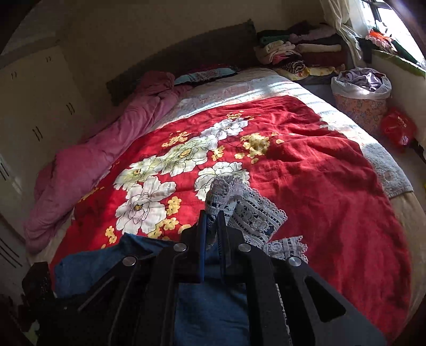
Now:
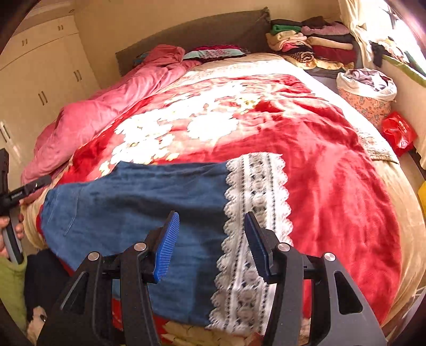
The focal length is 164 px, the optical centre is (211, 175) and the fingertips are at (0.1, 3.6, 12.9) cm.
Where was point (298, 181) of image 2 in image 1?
[322, 255]
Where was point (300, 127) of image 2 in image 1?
[321, 183]
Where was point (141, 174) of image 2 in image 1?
[154, 251]
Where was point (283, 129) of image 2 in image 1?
[303, 189]
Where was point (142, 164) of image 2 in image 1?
[153, 239]
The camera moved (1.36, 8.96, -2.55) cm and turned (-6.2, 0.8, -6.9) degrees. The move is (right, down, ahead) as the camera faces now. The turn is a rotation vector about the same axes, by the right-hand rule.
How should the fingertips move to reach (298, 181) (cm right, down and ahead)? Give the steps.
In image 1: (322, 255)
Lens distortion: too large to triangulate
Depth ≈ 18.7 cm
Right of the camera ≈ 11.1 cm
Down from the camera ≈ 0.8 cm
From the fingertips = (right, down, depth) − fingertips = (11.1, 0.8, 18.7) − (0.1, 3.6, 12.9) = (11.0, -2.8, 5.8) cm
Between the fingers? no
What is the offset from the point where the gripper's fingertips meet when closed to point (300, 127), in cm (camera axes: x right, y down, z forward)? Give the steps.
In image 1: (321, 183)
Lens distortion: too large to triangulate
Depth ≈ 23.9 cm
Right of the camera ≈ 15.1 cm
Down from the camera ≈ -8.0 cm
From the fingertips = (right, down, depth) − fingertips = (15.1, -8.0, 23.9) − (0.1, 3.6, 12.9) = (15.0, -11.6, 11.0) cm
Between the fingers? no
